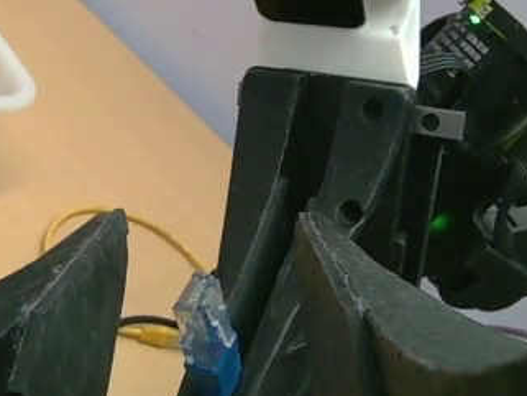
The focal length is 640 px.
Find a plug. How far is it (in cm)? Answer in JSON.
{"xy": [207, 337], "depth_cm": 15.2}
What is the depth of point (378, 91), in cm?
20.3
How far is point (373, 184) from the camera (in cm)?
19.7
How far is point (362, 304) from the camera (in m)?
0.088
